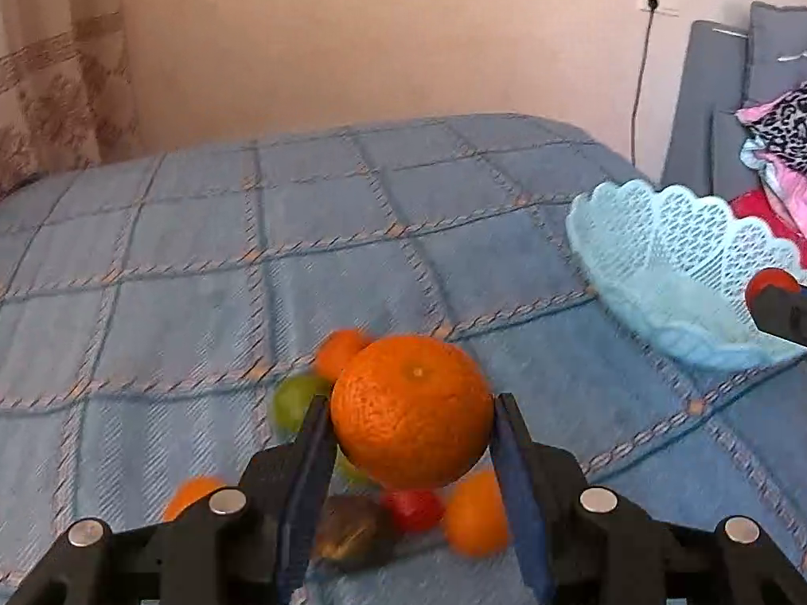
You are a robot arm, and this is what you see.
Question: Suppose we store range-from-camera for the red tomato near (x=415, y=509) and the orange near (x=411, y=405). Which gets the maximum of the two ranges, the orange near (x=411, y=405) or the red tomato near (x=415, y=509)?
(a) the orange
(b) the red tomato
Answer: (b)

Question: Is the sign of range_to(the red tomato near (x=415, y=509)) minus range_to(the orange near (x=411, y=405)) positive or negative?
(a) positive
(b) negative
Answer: (a)

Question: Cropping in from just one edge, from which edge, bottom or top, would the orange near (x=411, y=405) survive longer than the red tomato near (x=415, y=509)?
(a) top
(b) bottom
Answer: (b)

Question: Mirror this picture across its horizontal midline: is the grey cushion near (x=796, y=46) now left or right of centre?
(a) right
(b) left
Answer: (a)

